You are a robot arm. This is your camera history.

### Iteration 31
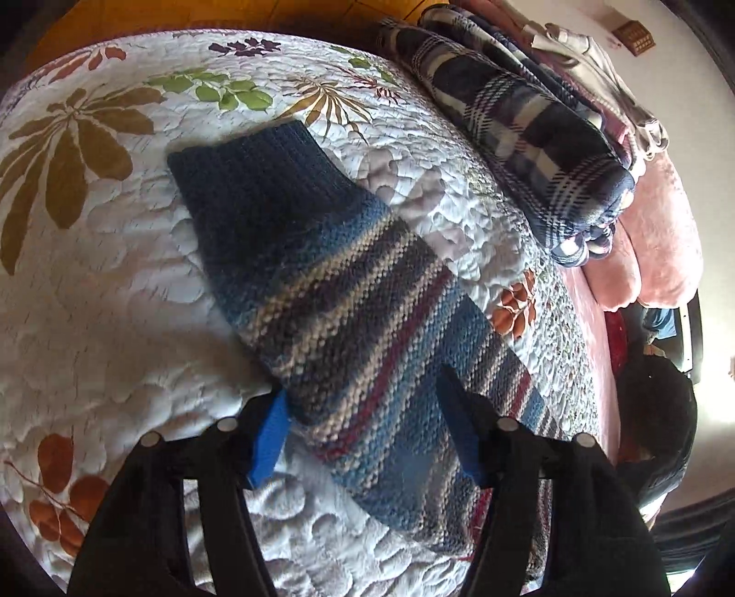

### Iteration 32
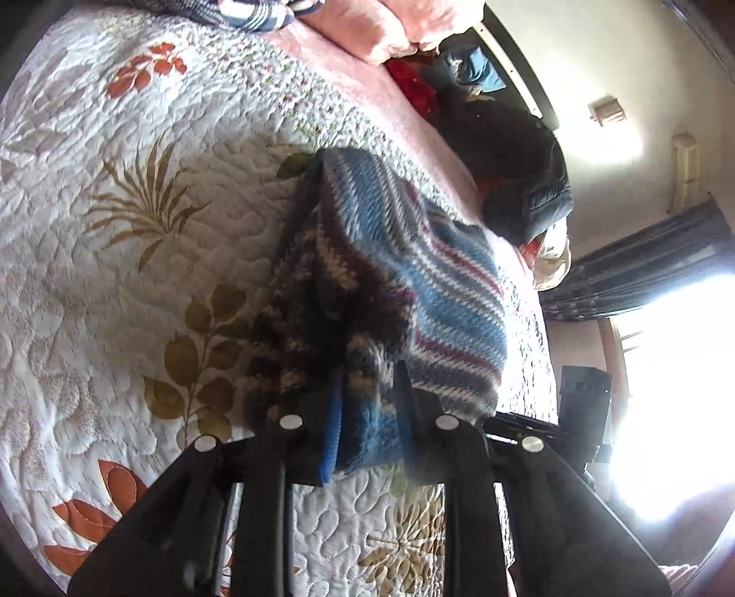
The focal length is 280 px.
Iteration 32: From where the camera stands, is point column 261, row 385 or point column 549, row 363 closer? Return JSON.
{"value": "point column 261, row 385"}
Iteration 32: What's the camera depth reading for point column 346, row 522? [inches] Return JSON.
{"value_in": 6.3}
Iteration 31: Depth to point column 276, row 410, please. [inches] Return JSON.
{"value_in": 3.3}
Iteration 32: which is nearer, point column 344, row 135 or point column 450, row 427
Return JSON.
{"value": "point column 450, row 427"}
